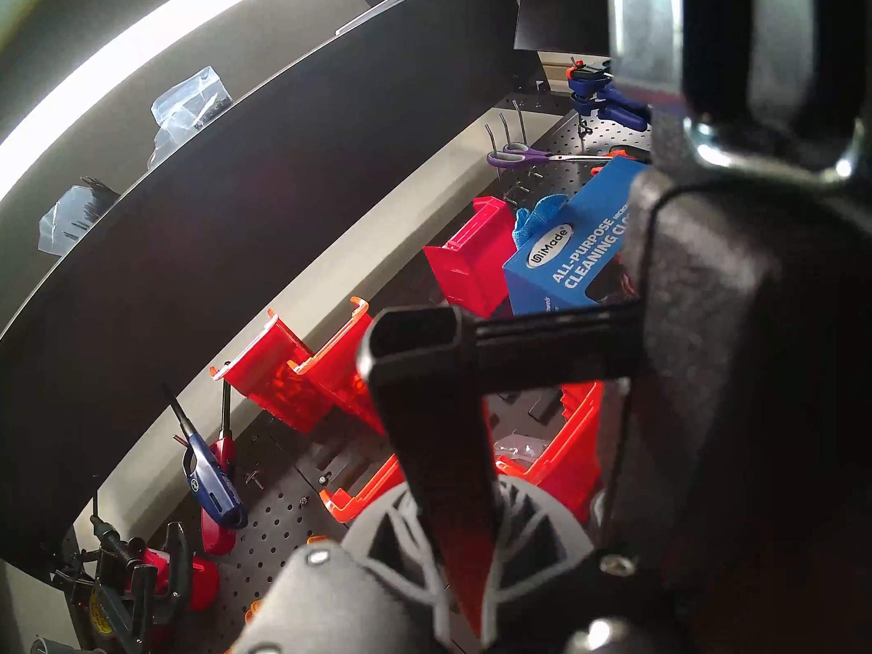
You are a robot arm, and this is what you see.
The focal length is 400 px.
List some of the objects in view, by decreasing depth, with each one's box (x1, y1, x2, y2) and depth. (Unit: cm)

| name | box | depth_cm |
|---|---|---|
| purple scissors | [485, 101, 611, 169] | 61.7 |
| clear plastic bag | [147, 66, 232, 170] | 50.4 |
| red plastic bin | [423, 197, 516, 318] | 48.2 |
| red plastic bin | [210, 310, 333, 433] | 45.2 |
| red plastic bin | [289, 297, 384, 433] | 40.8 |
| blue screwdriver | [162, 385, 247, 529] | 39.2 |
| clear plastic bag | [494, 434, 548, 467] | 33.6 |
| blue cardboard box | [503, 158, 647, 314] | 32.1 |
| red plastic bin | [320, 455, 405, 523] | 30.9 |
| red plastic bin | [524, 382, 603, 523] | 28.4 |
| orange plastic bin | [320, 382, 603, 523] | 28.4 |

